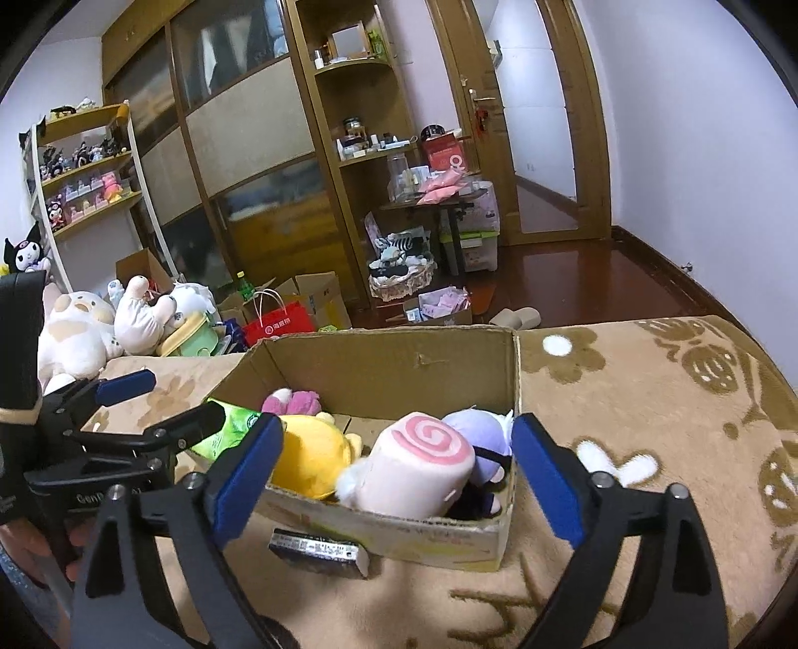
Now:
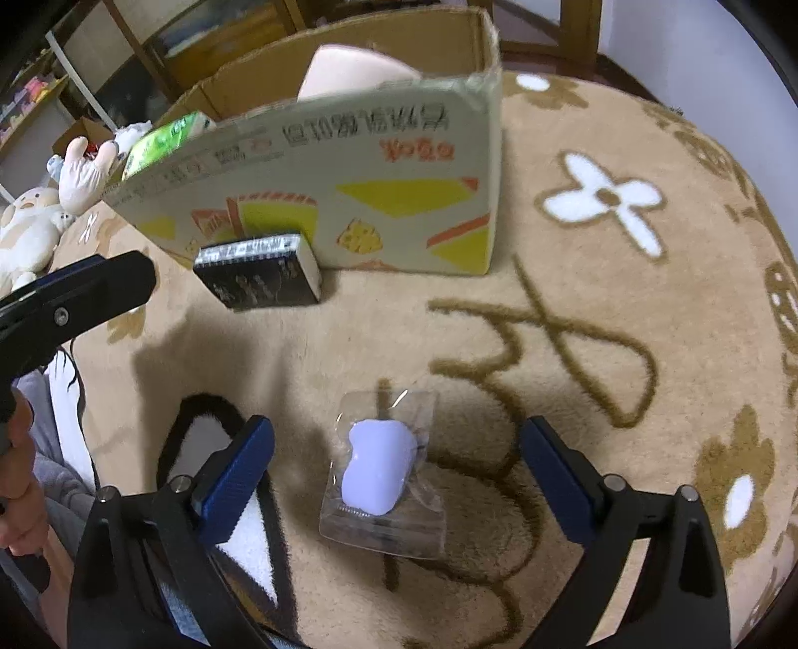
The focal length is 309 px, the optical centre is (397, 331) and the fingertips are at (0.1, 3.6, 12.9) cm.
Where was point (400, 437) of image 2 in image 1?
out of view
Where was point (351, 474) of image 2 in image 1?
out of view
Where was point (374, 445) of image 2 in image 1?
out of view
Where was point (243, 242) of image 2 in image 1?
[312, 539]
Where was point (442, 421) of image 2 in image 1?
out of view
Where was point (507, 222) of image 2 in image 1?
[519, 523]
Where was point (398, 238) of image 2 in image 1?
[432, 558]
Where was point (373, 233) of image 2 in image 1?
[414, 554]
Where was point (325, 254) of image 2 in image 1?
[374, 551]
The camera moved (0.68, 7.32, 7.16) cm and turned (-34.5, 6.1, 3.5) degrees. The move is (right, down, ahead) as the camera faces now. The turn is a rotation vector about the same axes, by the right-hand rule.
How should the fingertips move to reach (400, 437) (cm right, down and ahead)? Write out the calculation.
Match in image 1: out of view, so can't triangulate
Estimated depth: about 12.4 cm
Right of the camera = (x - centre x) * depth / focal length = (400 - 397) * 12.4 / 309 = 0.1 cm
Down from the camera = (y - centre y) * depth / focal length = (437 - 331) * 12.4 / 309 = 4.3 cm
Offset = (right, down, depth) - fingertips = (0.1, 4.3, 12.4) - (0.1, 3.6, 12.9) = (0.0, 0.7, -0.5) cm
If I closed now, would that point be between the fingertips? yes
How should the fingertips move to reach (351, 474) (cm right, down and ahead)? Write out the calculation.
Match in image 1: out of view, so can't triangulate
Estimated depth: about 12.1 cm
Right of the camera: about -2.0 cm
Down from the camera: about 6.1 cm
Offset = (right, down, depth) - fingertips = (-2.0, 6.1, 12.1) - (0.1, 3.6, 12.9) = (-2.1, 2.5, -0.8) cm
If I closed now, would that point be between the fingertips? no
